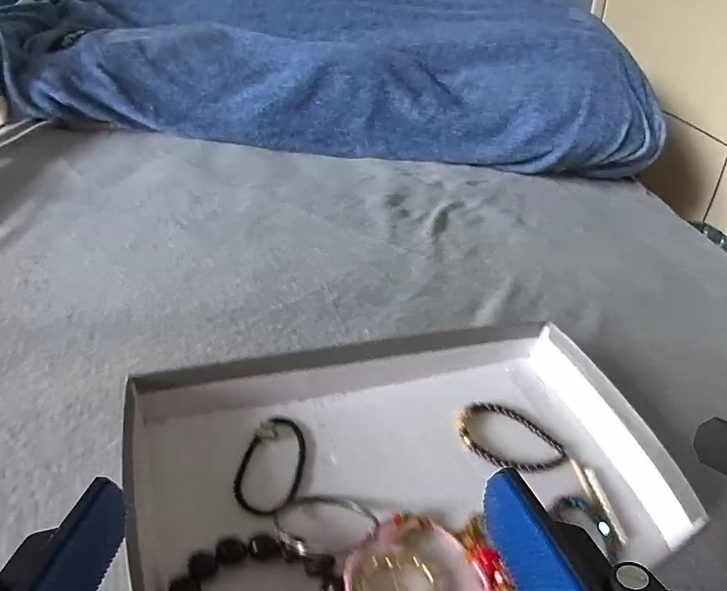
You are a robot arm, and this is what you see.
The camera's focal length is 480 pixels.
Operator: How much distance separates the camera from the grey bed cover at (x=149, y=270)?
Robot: 37.5 cm
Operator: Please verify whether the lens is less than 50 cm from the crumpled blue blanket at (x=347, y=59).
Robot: No
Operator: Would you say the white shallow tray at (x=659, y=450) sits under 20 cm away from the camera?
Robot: No
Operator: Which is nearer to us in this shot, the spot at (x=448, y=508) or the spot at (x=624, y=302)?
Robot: The spot at (x=448, y=508)
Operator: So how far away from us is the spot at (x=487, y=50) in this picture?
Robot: 84.3 cm
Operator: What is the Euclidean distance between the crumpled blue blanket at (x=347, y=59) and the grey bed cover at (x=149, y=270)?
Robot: 56.0 cm
